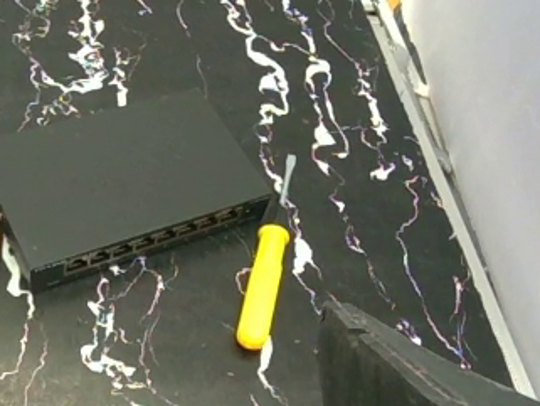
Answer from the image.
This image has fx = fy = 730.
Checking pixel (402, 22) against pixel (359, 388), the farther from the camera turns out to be pixel (402, 22).
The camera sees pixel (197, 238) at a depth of 45.2 centimeters.
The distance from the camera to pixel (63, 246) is 39.6 centimeters.
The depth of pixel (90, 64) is 52.9 centimeters.
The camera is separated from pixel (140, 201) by 42.9 centimeters.
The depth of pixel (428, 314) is 46.4 centimeters.
